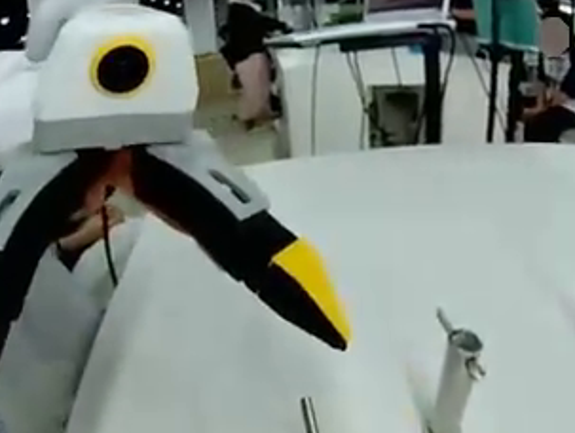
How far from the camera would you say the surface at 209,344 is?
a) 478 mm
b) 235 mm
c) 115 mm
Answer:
b
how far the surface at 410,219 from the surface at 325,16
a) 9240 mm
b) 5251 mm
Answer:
b
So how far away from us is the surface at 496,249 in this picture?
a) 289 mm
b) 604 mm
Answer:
a
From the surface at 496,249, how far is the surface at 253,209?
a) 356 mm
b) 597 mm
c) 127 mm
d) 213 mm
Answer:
d
